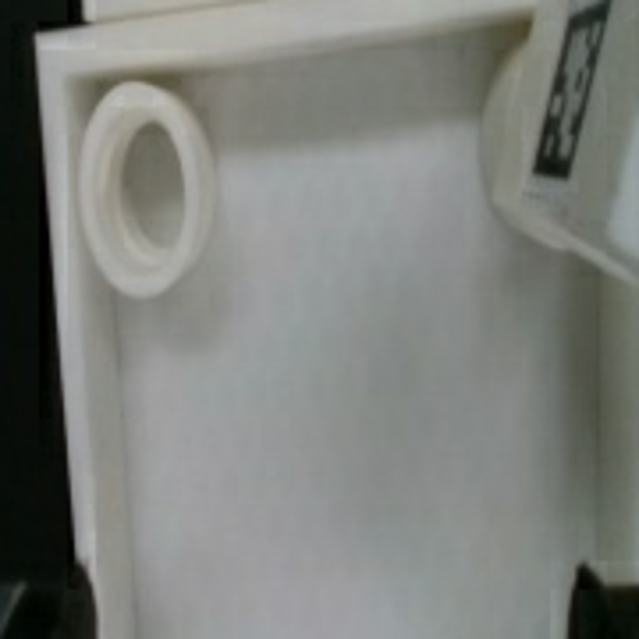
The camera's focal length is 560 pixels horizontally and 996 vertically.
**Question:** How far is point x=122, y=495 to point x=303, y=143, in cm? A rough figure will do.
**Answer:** Approximately 9 centimeters

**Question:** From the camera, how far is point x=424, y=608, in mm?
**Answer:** Approximately 188 millimeters

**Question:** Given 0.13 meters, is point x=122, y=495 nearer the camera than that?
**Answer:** No

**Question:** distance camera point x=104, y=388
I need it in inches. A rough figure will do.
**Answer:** Approximately 7 inches

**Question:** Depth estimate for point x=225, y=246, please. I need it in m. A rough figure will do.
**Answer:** Approximately 0.18 meters

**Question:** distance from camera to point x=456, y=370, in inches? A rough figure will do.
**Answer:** Approximately 7 inches

